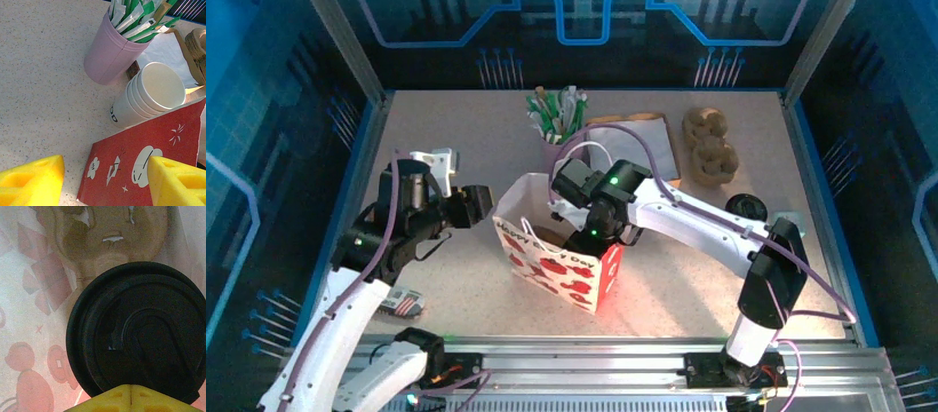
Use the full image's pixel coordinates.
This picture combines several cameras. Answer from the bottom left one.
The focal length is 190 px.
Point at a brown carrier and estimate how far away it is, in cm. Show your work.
Pixel: (109, 230)
Endpoints: (60, 257), (167, 220)
Size in the image = sqrt((167 - 60)**2 + (257 - 220)**2) = 113 px
Physical size ~ 9.9 cm
Distance = focal length * physical size / size in the image = 190 * 9.9 / 113 = 16.6 cm
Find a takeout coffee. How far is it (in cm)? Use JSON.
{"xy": [140, 329], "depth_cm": 9.3}
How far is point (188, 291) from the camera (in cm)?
9.5
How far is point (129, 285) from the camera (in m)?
0.090
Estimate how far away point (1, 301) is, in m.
0.120
